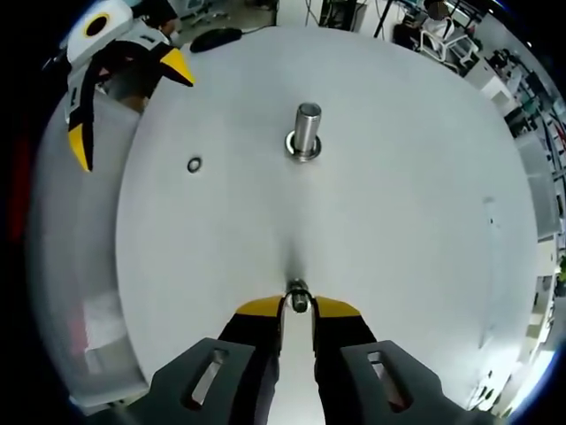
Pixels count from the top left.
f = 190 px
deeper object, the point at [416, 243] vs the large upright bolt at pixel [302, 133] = The point at [416, 243]
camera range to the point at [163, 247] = 6.6 inches
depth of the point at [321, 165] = 7.5 inches
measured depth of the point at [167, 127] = 7.8 inches
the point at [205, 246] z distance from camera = 6.7 inches
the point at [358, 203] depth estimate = 7.2 inches
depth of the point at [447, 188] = 7.6 inches
